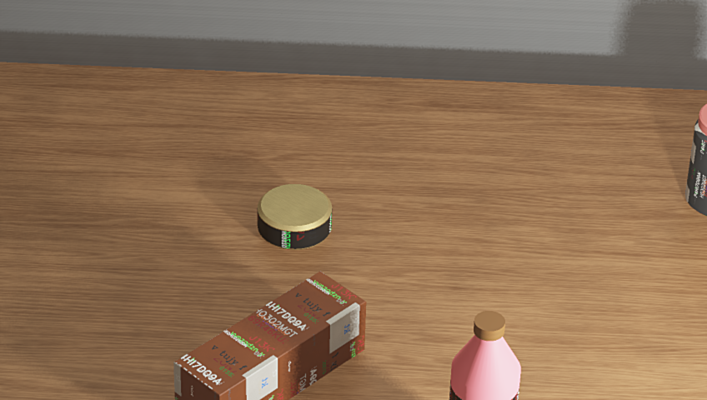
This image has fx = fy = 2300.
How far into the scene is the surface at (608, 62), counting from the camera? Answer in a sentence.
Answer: From the viewpoint of this photo, the surface at (608, 62) is 3.00 m away.
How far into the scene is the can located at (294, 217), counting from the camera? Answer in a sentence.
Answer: From the viewpoint of this photo, the can located at (294, 217) is 2.60 m away.
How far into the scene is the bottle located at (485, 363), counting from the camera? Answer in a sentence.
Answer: From the viewpoint of this photo, the bottle located at (485, 363) is 2.22 m away.
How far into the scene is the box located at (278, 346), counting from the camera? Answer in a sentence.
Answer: From the viewpoint of this photo, the box located at (278, 346) is 2.38 m away.
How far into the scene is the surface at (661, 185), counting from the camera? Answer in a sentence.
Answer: From the viewpoint of this photo, the surface at (661, 185) is 2.72 m away.
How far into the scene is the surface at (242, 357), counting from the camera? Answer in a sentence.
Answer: From the viewpoint of this photo, the surface at (242, 357) is 2.36 m away.
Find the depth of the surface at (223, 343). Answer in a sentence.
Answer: The range from the camera to the surface at (223, 343) is 2.38 m.
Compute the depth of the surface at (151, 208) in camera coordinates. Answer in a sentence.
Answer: The camera is separated from the surface at (151, 208) by 2.66 m.
